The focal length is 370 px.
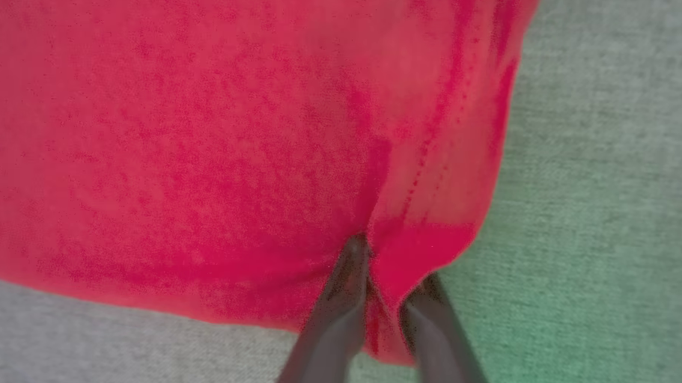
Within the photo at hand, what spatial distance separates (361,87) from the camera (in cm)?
8.3

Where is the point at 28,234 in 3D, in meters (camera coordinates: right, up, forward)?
(-0.086, -0.012, 0.108)

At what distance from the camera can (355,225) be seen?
0.296 feet

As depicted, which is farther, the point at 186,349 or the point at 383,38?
the point at 186,349

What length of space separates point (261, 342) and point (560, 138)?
0.095 m

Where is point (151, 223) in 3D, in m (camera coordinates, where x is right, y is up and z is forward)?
(-0.049, -0.008, 0.100)

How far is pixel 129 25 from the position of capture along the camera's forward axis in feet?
0.299

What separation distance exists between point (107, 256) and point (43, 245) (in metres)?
0.020

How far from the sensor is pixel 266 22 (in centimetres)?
8.5

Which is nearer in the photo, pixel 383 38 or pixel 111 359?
pixel 383 38

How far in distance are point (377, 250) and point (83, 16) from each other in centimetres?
9.1

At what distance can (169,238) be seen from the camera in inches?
3.95

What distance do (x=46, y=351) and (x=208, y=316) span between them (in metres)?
0.064

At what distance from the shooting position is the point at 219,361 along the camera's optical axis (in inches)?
4.39

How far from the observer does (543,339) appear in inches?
3.60

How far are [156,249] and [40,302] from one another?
0.051 metres

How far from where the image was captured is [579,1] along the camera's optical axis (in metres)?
0.078

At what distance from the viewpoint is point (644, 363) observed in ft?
0.285

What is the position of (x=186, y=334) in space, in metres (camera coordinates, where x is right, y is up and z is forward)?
(-0.044, -0.041, 0.111)

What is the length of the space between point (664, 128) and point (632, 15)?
28mm

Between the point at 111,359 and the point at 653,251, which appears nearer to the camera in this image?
the point at 653,251
